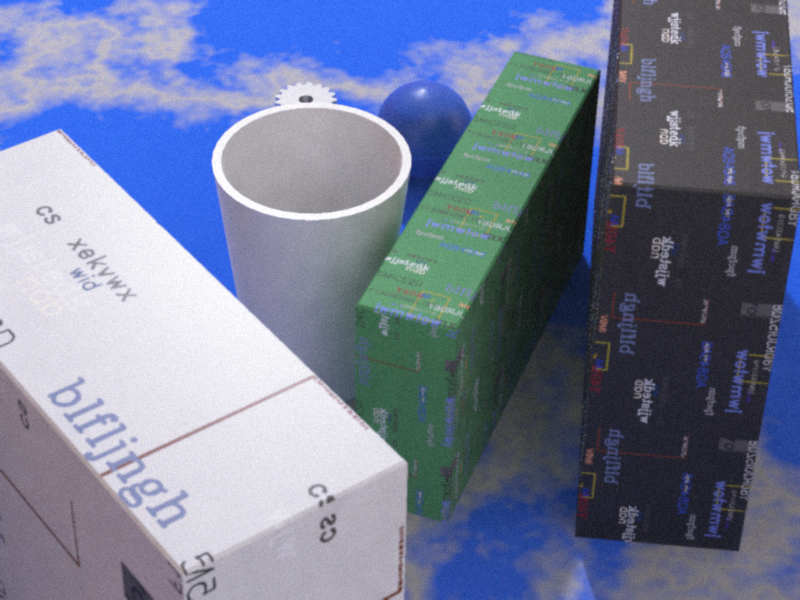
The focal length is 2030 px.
The box at column 477, row 277 and the ball at column 427, row 122 sit about 18 centimeters from each other.
Of the ball at column 427, row 122 and the box at column 477, row 277, the camera is farther from the ball.
Looking through the camera, the cup at column 311, row 252 is about 72 centimeters away.
